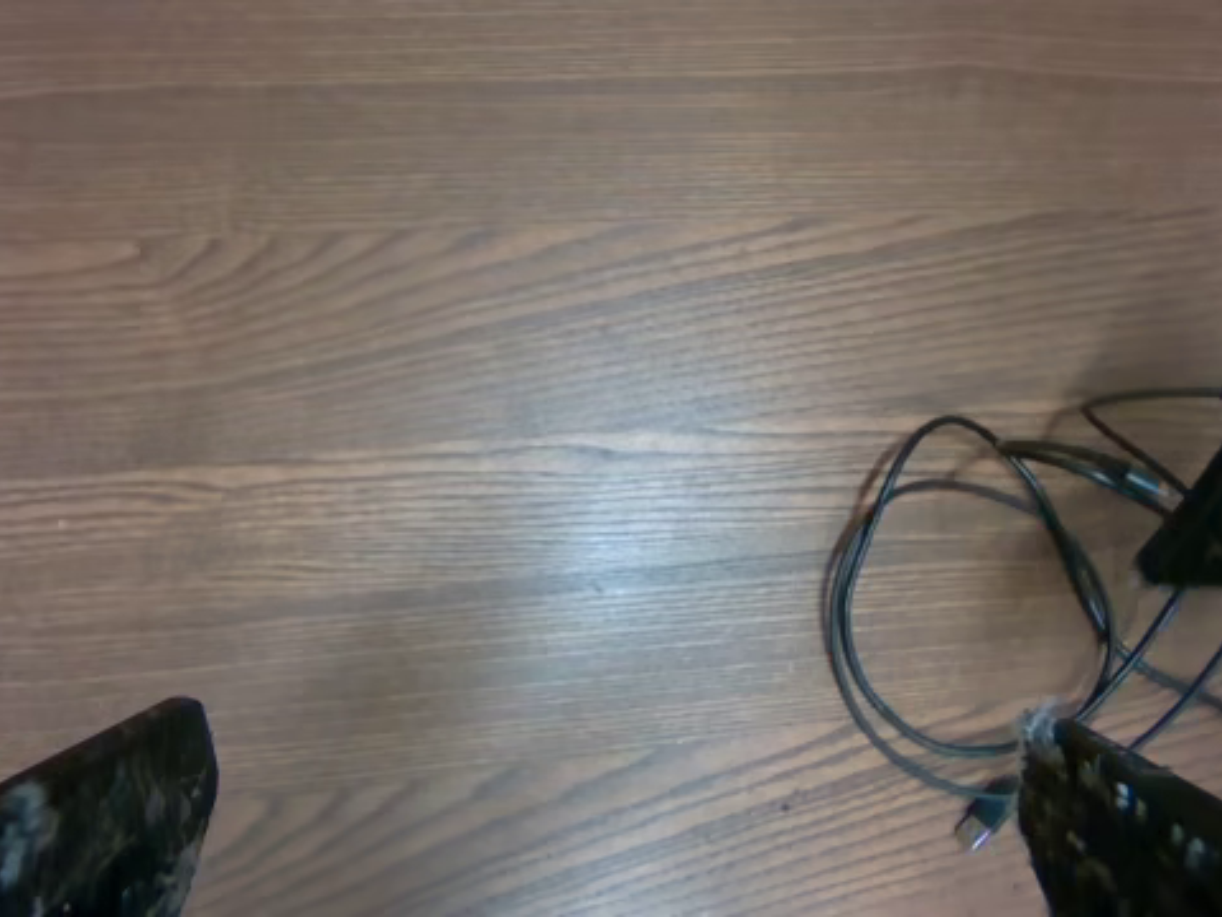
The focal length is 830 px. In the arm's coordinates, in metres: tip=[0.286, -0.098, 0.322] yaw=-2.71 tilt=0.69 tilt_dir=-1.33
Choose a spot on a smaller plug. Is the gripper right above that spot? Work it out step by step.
Smaller plug: pixel (989, 813)
Going straight down, the gripper lands at: (525, 665)
Error right in the picture ≈ 0.243 m
Error up in the picture ≈ -0.075 m
Picture right, in the arm's axes = (cos(yaw), sin(yaw)) = (cos(-2.71), sin(-2.71)) = (-0.908, -0.418)
Picture up, in the arm's axes = (-sin(yaw), cos(yaw)) = (0.418, -0.908)
Move = error right × picture right + error up × picture up = 0.243 × (-0.908, -0.418) + (-0.075) × (0.418, -0.908) = (-0.252, -0.033) m
Target = tip + move = (0.286, -0.098) + (-0.252, -0.033) = (0.034, -0.131) m
Distance to move = √((-0.252)² + (-0.033)²) = 0.254 m
Lined up (within 0.02 m)? 0.254 ≥ 0.02, so no
